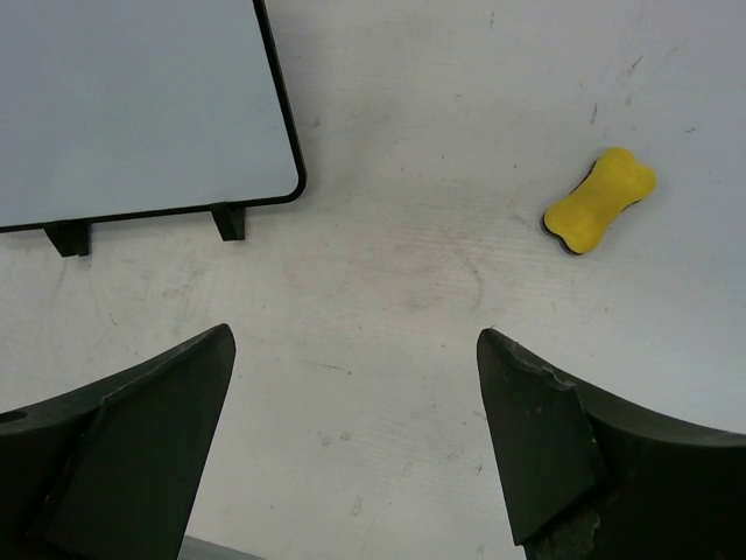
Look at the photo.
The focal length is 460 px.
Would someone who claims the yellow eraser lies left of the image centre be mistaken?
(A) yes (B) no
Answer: A
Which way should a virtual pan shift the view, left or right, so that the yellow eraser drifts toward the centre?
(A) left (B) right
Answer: B
